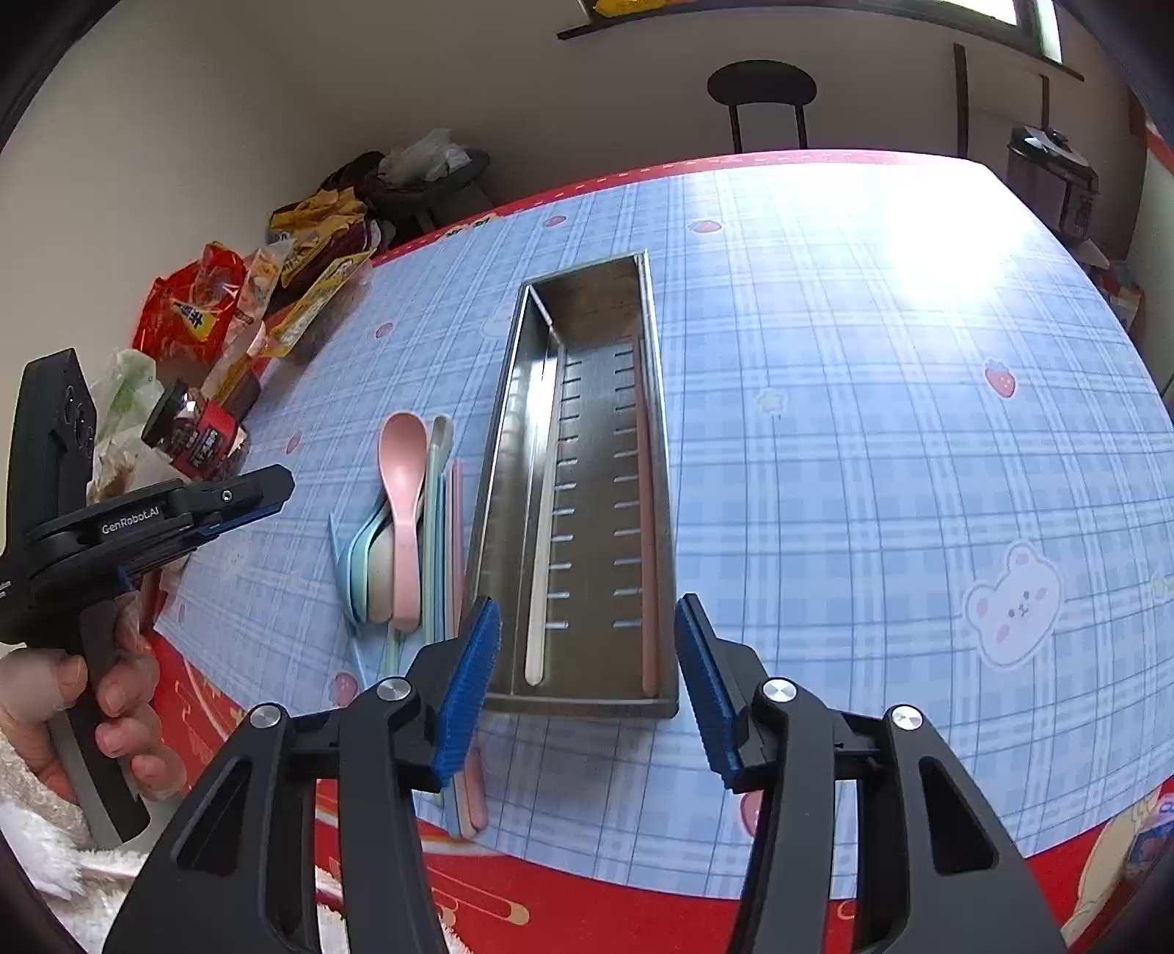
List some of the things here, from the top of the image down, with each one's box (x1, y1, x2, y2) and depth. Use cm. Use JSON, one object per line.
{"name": "clear plastic bag", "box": [378, 128, 470, 187], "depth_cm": 83.2}
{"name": "yellow snack bag", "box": [268, 187, 366, 288], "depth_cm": 81.8}
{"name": "yellow snack bag", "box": [262, 243, 375, 357], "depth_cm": 47.4}
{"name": "metal cutlery tray", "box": [468, 253, 679, 717], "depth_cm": 24.0}
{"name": "pink spoon", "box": [377, 412, 428, 633], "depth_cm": 29.1}
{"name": "pink chopstick", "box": [446, 459, 488, 839], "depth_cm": 18.5}

